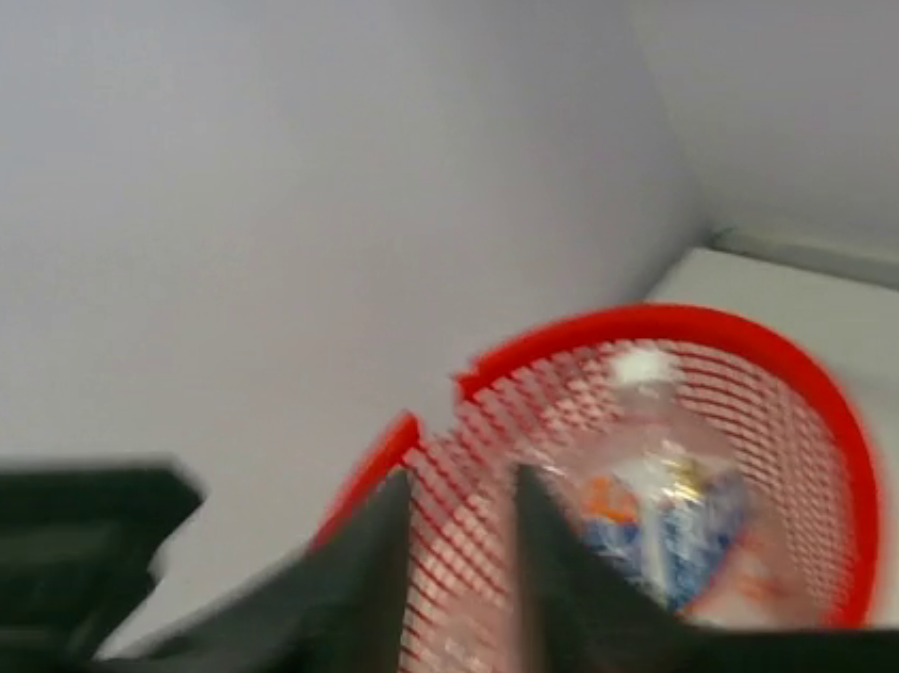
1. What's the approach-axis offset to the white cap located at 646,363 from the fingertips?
17.2 centimetres.
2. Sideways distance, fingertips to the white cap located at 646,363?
7.7 centimetres to the right.
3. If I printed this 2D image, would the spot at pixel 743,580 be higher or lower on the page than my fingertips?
Lower.
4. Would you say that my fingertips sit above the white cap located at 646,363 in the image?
No.
